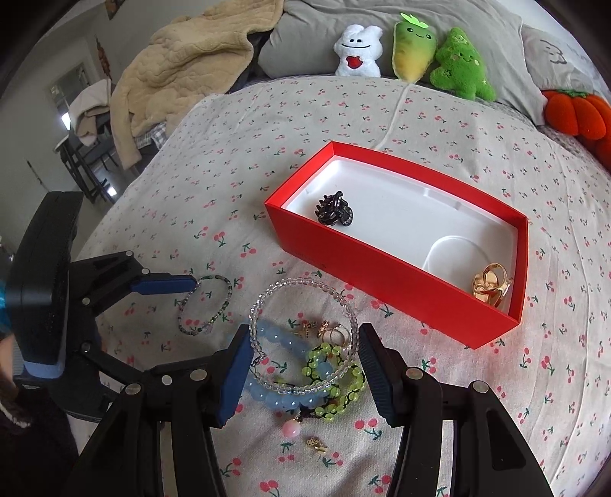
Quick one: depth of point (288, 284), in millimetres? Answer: 174
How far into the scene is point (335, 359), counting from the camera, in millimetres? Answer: 140
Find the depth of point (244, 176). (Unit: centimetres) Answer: 27
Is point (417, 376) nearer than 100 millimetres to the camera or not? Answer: yes
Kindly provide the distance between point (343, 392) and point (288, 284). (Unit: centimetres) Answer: 9
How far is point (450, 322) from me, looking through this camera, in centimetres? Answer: 12
